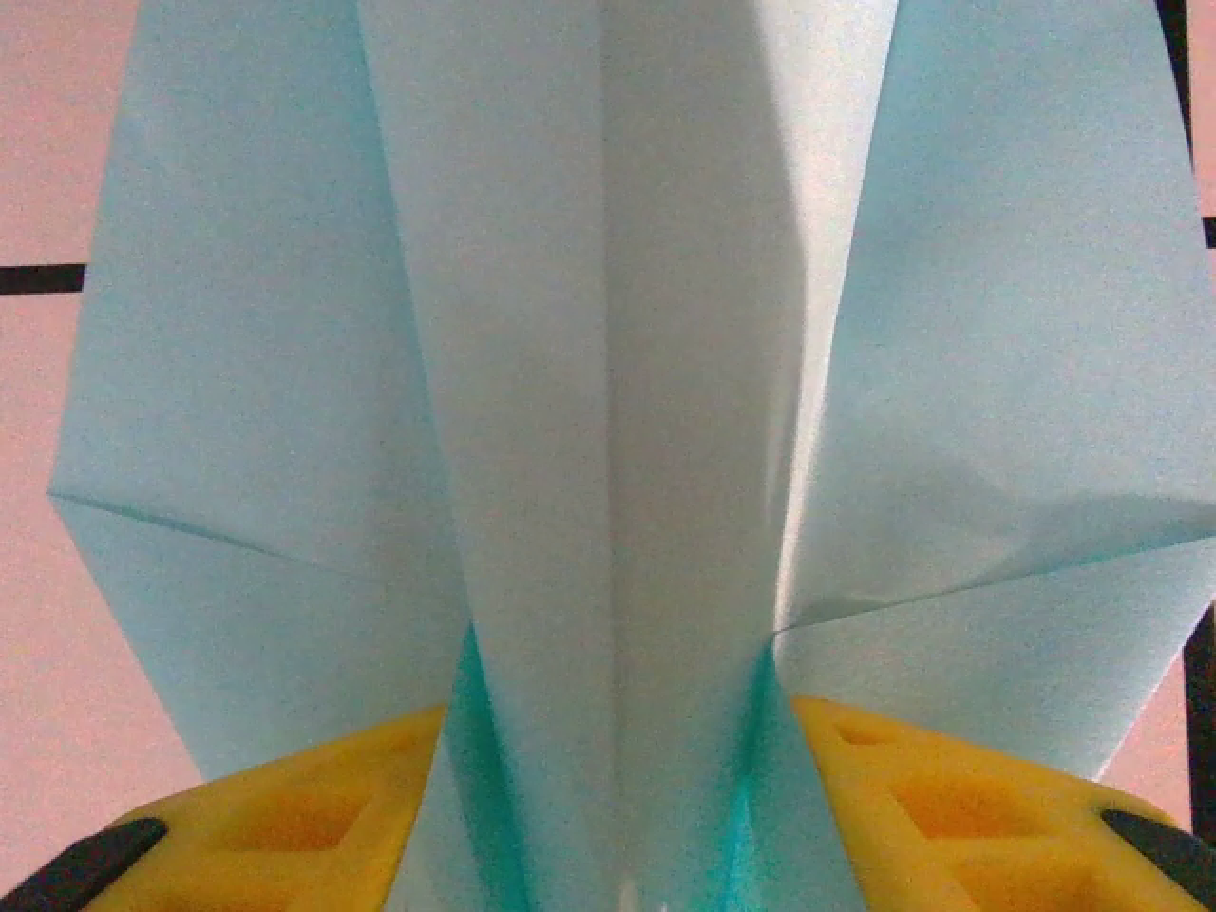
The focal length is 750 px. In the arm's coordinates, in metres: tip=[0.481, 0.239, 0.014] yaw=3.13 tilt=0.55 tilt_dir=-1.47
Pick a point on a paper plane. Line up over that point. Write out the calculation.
Paper plane: pixel (608, 342)
Going straight down, the gripper lands at: (623, 741)
Error right in the picture ≈ -0.001 m
Error up in the picture ≈ 0.047 m
Picture right, in the arm's axes = (cos(yaw), sin(yaw)) = (cos(3.13), sin(3.13)) = (-1.000, 0.012)
Picture up, in the arm's axes = (-sin(yaw), cos(yaw)) = (-0.012, -1.000)
Move = error right * picture right + error up * picture up = -0.001 * (-1.000, 0.012) + 0.047 * (-0.012, -1.000) = (0.000, -0.047) m
Goal = tip + move = (0.481, 0.239) + (0.000, -0.047) = (0.481, 0.192) m
Distance to move = sqrt(0.000^2 + (-0.047)^2) = 0.047 m
Already lined up (within 0.02 m)? 0.047 >= 0.02, so no
